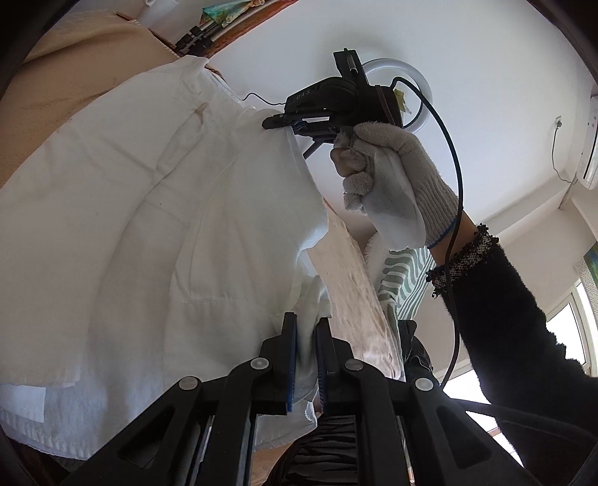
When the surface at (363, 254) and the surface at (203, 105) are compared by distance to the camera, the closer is the surface at (203, 105).
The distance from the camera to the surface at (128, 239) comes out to 11.6 cm.
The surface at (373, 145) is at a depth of 18.5 cm.
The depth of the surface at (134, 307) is 10.3 cm.
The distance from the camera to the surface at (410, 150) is 17.1 cm.
